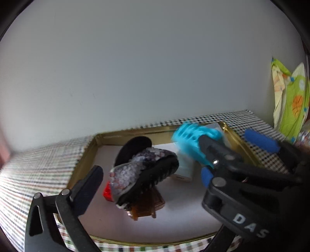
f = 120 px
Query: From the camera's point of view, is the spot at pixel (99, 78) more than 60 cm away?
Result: No.
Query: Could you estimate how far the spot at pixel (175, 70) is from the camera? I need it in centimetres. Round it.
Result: 39 cm.
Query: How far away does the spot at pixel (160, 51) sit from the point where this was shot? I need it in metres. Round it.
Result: 0.35 m.
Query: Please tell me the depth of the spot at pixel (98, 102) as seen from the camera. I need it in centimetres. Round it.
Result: 42 cm.
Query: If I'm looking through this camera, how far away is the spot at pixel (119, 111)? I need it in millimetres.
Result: 447 mm.
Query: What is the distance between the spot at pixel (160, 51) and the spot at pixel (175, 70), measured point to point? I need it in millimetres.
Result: 93 mm.
